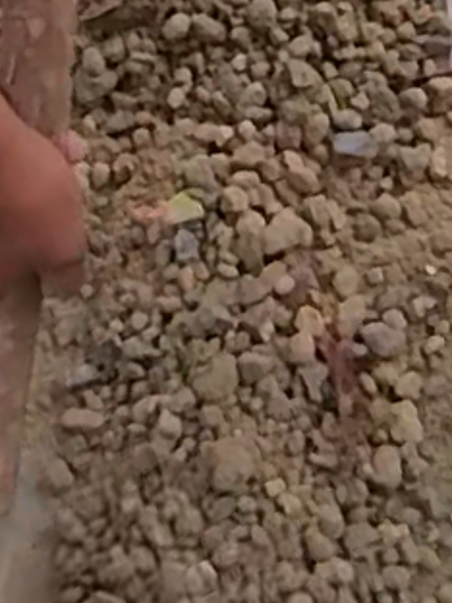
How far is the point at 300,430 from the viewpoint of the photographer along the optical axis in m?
0.76

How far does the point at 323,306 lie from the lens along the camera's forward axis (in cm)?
78.4

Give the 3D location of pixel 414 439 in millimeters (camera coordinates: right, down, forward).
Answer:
(132, 96, 776)

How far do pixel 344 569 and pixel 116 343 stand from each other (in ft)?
0.76

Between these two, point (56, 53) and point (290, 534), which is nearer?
point (56, 53)

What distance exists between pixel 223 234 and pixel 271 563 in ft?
0.75

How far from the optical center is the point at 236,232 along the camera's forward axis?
79.6cm

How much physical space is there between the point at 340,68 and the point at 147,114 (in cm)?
15.1

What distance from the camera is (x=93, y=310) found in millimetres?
845

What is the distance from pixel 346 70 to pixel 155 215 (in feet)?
0.58

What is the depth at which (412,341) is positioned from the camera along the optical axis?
2.582 feet

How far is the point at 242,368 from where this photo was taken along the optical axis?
763mm

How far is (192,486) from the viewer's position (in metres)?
0.75

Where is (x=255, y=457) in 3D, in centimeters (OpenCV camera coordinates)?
(2.1, 10.2, 74.6)

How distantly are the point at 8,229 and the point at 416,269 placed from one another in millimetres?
369

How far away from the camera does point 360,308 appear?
30.93 inches

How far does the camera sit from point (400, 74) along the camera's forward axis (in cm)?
82.2

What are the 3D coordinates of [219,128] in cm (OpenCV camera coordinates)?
(-0.5, -12.8, 82.0)

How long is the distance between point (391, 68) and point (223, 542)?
0.36 m
